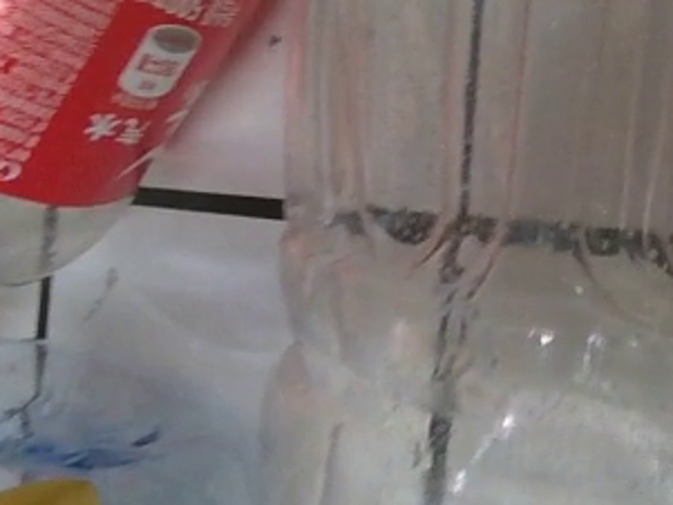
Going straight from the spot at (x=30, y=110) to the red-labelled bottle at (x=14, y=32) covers 0.5 in.
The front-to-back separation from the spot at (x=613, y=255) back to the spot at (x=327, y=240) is 1.2 in.
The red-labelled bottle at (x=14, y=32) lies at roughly 5.0 in from the camera.
